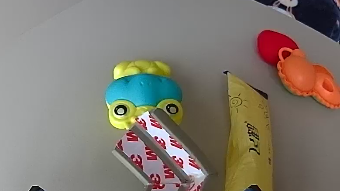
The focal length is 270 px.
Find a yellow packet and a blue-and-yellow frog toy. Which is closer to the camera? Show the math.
Yellow packet: pixel (248, 153), depth: about 15.5 cm
Blue-and-yellow frog toy: pixel (142, 96), depth: about 17.9 cm
Comparison: 15.5 < 17.9
Answer: yellow packet
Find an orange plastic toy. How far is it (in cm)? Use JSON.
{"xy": [309, 78], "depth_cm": 20.8}
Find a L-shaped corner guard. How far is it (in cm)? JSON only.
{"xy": [162, 187], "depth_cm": 14.5}
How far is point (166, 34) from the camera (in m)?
0.272
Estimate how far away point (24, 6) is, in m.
0.252
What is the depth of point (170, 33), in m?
0.274
